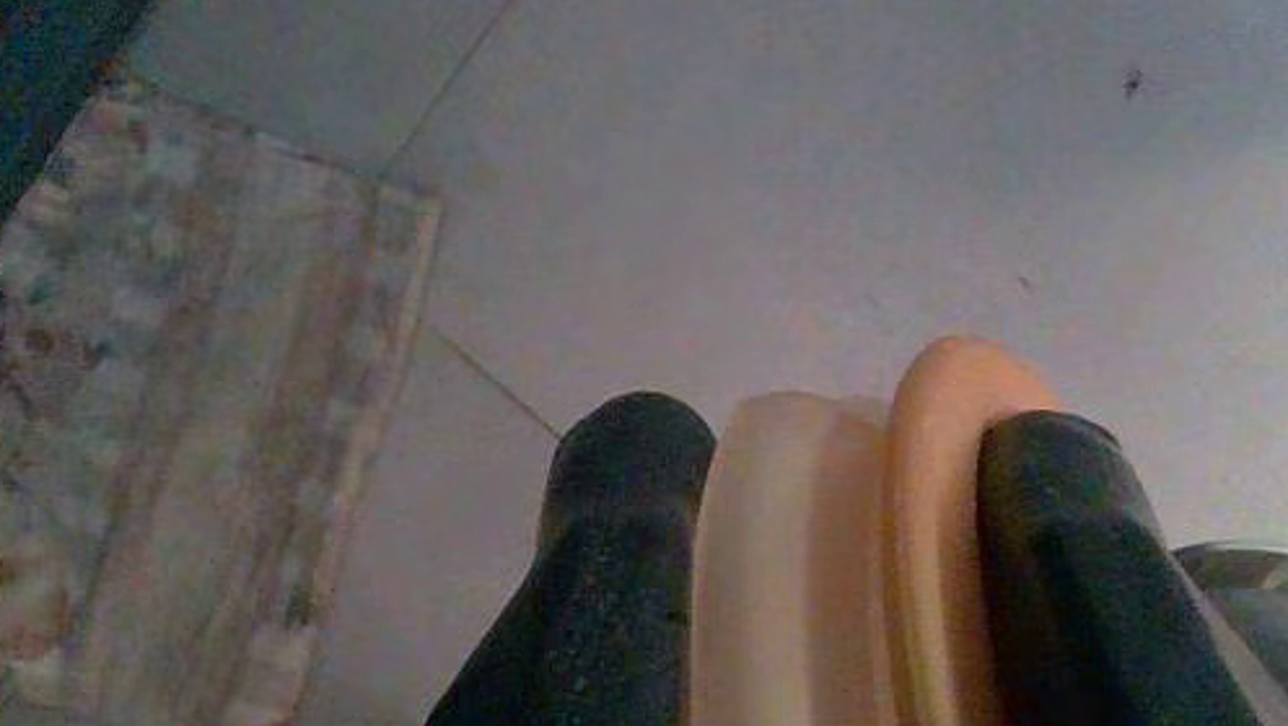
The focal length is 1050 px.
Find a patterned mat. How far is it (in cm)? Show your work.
Pixel: (154, 395)
Opposite edges: (50, 706), (254, 129)
Apparent size = √((254 - 50)² + (706 - 129)²) = 612 px
Actual size ≈ 42.8 cm
Depth = focal length · actual size / apparent size = 1050 · 42.8 / 612 = 73.4 cm
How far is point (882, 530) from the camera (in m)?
0.09
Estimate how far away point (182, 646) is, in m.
0.72
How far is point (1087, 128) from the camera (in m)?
0.61
